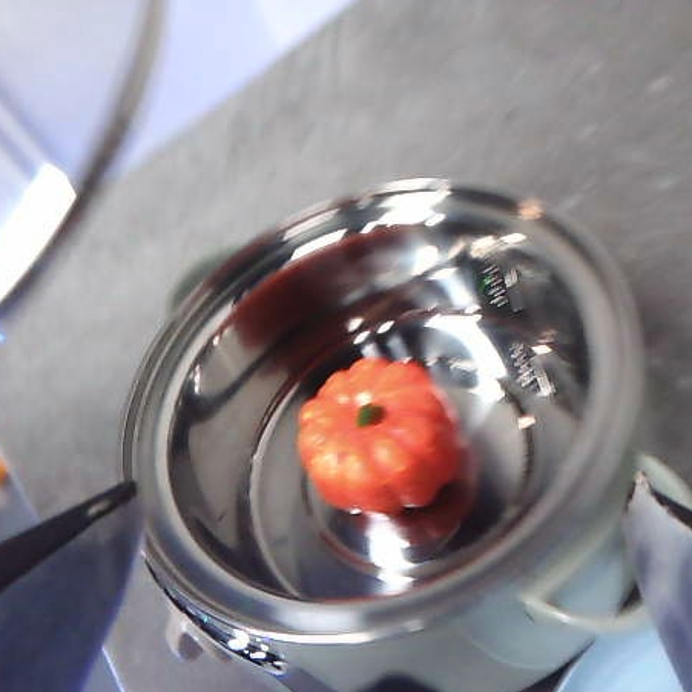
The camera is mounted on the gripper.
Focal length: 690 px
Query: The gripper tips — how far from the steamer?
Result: about 17.1 cm
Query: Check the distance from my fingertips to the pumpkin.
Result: about 18.7 cm
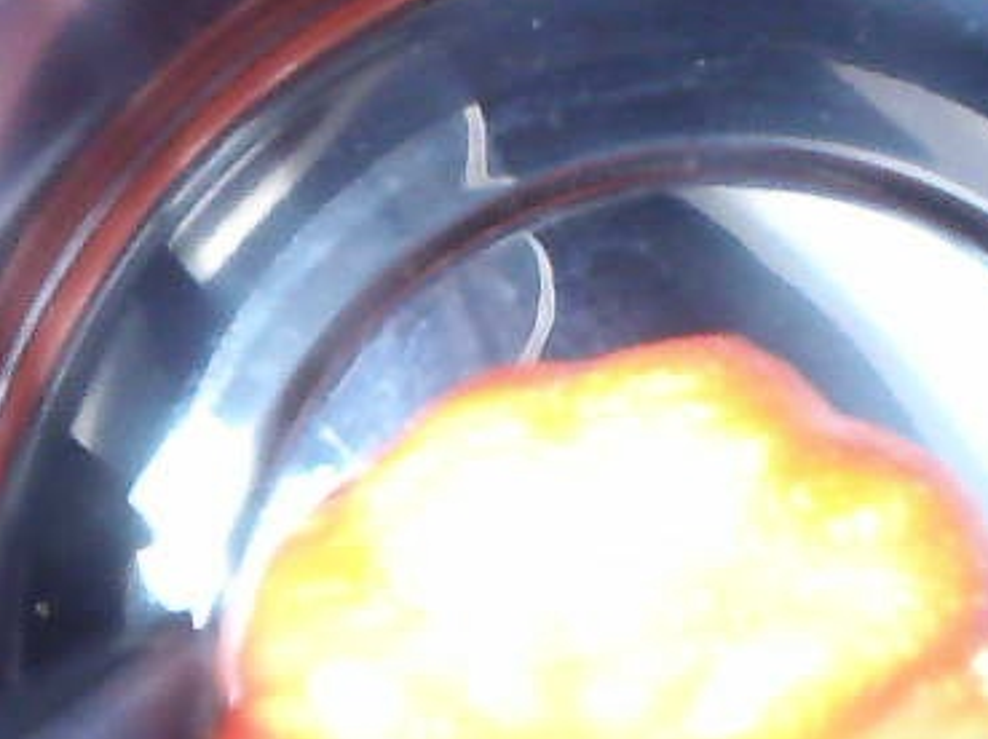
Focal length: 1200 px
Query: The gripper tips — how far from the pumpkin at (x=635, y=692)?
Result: about 3.1 cm
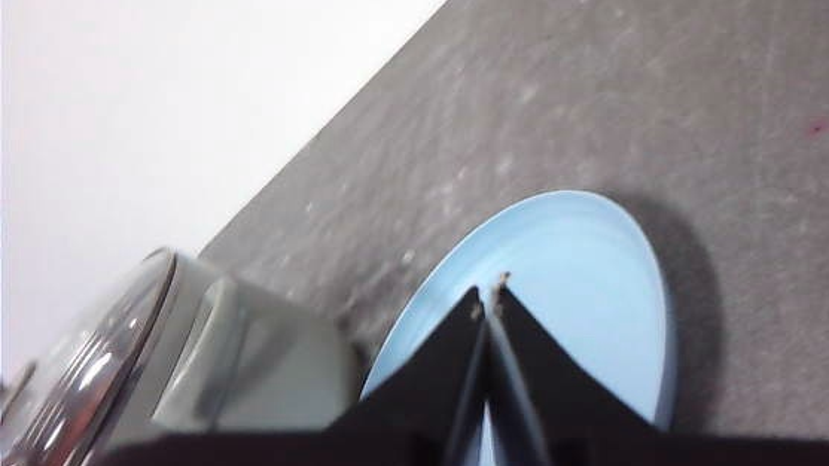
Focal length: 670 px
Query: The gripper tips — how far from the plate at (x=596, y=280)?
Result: about 17.8 cm
